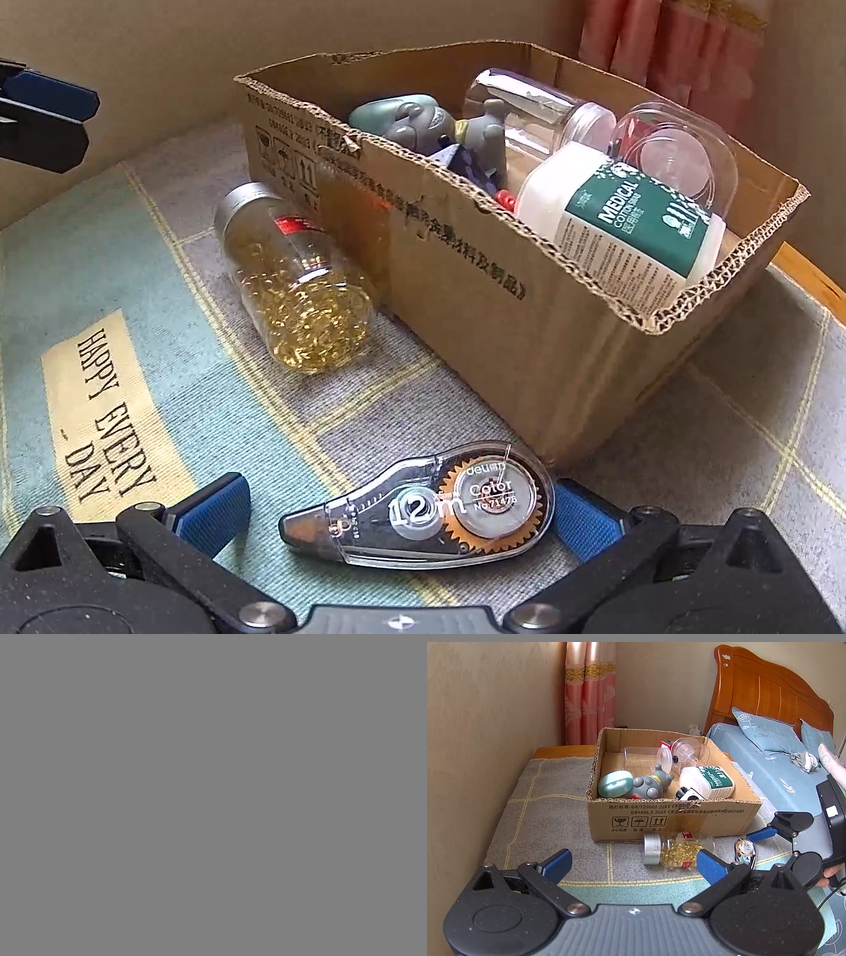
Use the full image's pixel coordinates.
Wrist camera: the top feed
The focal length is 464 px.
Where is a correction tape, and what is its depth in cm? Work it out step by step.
Position in the image: (426, 522)
Edge pixels: (404, 459), (430, 569)
Size in the image = √((430 − 404)² + (569 − 459)²) = 113 px
True size ≈ 3.1 cm
Depth = focal length × true size / size in the image = 464 × 3.1 / 113 = 12.7 cm
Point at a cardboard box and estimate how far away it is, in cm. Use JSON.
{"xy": [542, 320], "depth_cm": 12.1}
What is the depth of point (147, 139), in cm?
34.3
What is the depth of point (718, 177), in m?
0.198
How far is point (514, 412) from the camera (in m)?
0.152
